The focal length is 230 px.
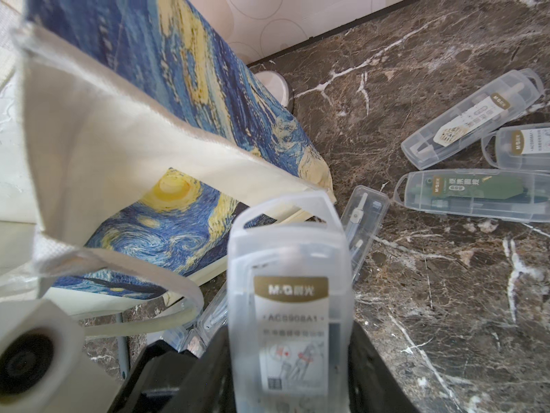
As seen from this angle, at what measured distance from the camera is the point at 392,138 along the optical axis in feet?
0.963

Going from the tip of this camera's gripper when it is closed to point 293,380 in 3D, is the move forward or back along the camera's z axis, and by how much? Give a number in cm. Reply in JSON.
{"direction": "back", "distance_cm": 1.7}

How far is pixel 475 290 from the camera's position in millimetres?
215

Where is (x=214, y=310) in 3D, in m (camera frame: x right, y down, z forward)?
(-0.092, 0.150, 0.364)

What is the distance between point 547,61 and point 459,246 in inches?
8.11

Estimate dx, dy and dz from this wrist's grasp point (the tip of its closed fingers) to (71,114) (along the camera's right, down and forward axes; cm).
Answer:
(-8.8, -8.4, 0.3)

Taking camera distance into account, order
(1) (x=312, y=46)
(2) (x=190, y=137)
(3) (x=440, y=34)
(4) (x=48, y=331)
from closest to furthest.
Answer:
(4) (x=48, y=331) → (2) (x=190, y=137) → (3) (x=440, y=34) → (1) (x=312, y=46)

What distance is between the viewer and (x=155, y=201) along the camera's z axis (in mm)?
195

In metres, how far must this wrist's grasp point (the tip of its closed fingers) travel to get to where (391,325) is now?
0.204

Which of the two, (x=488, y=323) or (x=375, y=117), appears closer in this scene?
(x=488, y=323)

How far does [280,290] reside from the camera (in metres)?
0.075

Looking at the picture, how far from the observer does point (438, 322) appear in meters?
0.224

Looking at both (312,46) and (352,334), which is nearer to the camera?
(352,334)

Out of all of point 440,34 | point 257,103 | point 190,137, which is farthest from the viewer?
point 440,34

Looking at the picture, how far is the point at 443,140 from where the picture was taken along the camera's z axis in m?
0.244

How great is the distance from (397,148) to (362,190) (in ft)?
0.226

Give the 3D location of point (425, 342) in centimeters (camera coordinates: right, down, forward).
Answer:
(15.4, 12.9, 22.6)

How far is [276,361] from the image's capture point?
78mm

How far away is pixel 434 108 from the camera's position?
0.274 metres

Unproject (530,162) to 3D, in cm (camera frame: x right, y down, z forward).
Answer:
(24.3, -3.8, 20.2)

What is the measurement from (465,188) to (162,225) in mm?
301

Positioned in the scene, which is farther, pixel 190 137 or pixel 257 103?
pixel 257 103

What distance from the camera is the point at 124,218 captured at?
0.211m

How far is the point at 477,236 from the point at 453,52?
0.219 metres

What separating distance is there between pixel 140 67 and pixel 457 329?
0.311m

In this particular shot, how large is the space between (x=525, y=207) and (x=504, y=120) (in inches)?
3.46

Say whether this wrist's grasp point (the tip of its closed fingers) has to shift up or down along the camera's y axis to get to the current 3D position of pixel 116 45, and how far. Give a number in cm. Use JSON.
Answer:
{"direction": "up", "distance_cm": 10.9}
